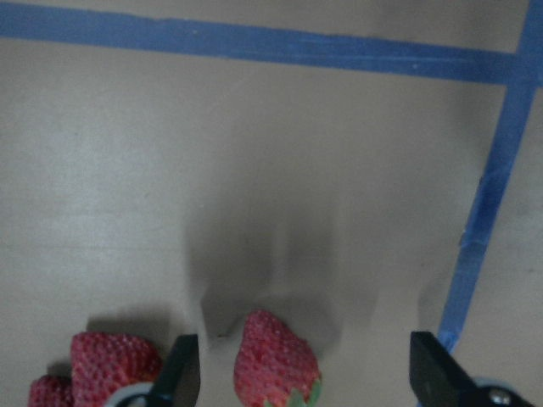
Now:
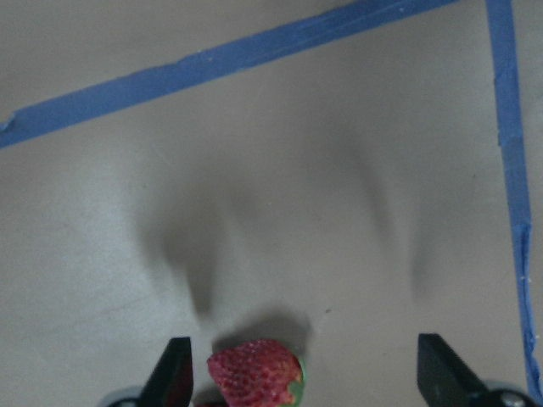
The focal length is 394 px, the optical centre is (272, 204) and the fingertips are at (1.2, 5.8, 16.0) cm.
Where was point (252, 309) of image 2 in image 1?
[143, 303]
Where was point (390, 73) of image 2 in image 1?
[378, 125]
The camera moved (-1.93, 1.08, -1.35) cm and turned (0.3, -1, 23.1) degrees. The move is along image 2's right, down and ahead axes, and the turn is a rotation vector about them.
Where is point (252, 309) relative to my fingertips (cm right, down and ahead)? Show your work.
Same point in image 1: (143, 303)
Lens distortion: small
With the camera's turn undone = (143, 303) rotated by (-0.3, 1, -23.1) degrees = (200, 346)
Parallax in x = 200 - 252 = -52 px
Pixels from centre = 200 - 272 = -72 px
Depth = (focal length * move right - pixels from centre * move ahead) / parallax = (394 * (-1.93) - (-72) * (-1.35)) / (-52) = (-760.42 - 97.2) / (-52) = -857.62 / (-52) = 16.5 cm
Right of the camera = (x - centre x) * depth / focal length = (252 - 272) * 16.5 / 394 = -0.8 cm
Down from the camera = (y - centre y) * depth / focal length = (309 - 204) * 16.5 / 394 = 4.4 cm
Offset = (right, down, depth) - fingertips = (-0.8, 4.4, 16.5) - (1.2, 5.8, 16.0) = (-2.0, -1.4, 0.5) cm
If I closed now, would that point be between the fingertips? maybe
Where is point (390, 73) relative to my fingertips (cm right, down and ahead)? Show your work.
Same point in image 1: (378, 125)
Lens distortion: small
With the camera's turn undone = (378, 125) rotated by (-0.3, 1, -23.1) degrees = (346, 90)
Parallax in x = 346 - 390 = -44 px
Pixels from centre = 346 - 272 = 74 px
Depth = (focal length * move right - pixels from centre * move ahead) / parallax = (394 * (-1.93) - 74 * (-1.35)) / (-44) = (-760.42 - (-99.9)) / (-44) = -660.52 / (-44) = 15.0 cm
Right of the camera = (x - centre x) * depth / focal length = (390 - 272) * 15.0 / 394 = 4.5 cm
Down from the camera = (y - centre y) * depth / focal length = (73 - 204) * 15.0 / 394 = -5.0 cm
Offset = (right, down, depth) - fingertips = (4.5, -5.0, 15.0) - (1.2, 5.8, 16.0) = (3.3, -10.8, -1.0) cm
If I closed now, would that point be between the fingertips? no
